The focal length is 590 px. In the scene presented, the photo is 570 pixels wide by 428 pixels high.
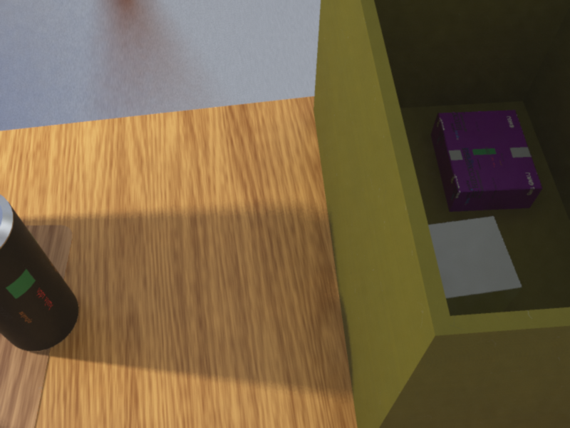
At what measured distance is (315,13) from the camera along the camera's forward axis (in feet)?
6.48

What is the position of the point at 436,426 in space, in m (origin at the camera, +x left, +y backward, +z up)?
(-0.082, -0.323, -0.115)

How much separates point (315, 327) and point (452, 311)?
0.320 feet

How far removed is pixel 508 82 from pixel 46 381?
445 millimetres

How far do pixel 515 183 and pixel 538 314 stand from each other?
0.28 metres

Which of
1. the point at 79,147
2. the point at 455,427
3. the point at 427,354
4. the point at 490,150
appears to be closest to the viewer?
the point at 427,354

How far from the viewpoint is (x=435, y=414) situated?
29.8 centimetres

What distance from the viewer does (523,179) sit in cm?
46.4

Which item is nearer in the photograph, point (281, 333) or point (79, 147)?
point (281, 333)

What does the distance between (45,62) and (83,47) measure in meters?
0.12

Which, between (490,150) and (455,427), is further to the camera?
(490,150)

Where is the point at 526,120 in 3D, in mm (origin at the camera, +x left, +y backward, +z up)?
(-217, -535, 84)

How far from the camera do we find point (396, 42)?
1.559ft

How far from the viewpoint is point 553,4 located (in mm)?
455

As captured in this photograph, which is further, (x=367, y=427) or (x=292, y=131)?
(x=292, y=131)

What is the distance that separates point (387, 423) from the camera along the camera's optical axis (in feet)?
1.01

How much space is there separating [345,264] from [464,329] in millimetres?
200

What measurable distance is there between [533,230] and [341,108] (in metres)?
0.21

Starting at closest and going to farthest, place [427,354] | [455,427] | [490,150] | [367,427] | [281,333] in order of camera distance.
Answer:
1. [427,354]
2. [455,427]
3. [367,427]
4. [281,333]
5. [490,150]

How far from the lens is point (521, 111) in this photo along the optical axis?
21.29 inches

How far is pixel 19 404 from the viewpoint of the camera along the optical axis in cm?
40.2

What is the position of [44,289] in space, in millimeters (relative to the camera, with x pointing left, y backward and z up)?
(151, -373, -48)

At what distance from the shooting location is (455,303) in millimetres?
392
